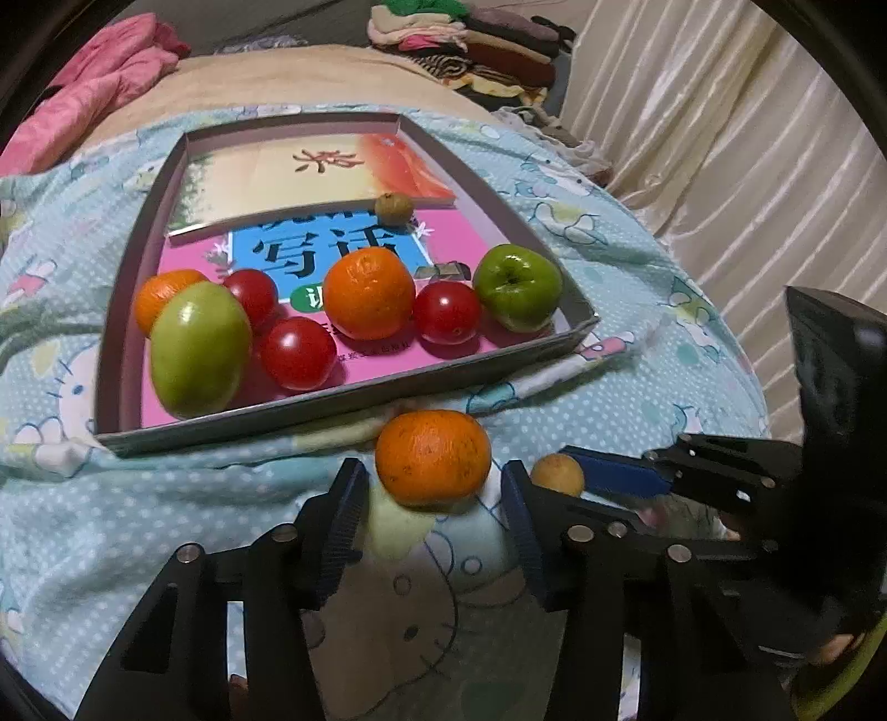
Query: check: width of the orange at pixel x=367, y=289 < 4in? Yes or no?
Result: Yes
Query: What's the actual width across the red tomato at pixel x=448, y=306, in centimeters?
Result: 2.9cm
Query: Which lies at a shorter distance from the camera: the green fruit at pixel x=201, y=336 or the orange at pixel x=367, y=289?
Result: The green fruit
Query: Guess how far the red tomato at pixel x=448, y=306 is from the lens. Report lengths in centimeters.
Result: 14.2cm
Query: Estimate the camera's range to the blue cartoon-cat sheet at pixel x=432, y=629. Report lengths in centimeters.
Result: 10.6cm
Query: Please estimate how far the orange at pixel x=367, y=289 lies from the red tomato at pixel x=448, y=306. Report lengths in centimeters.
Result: 3.5cm
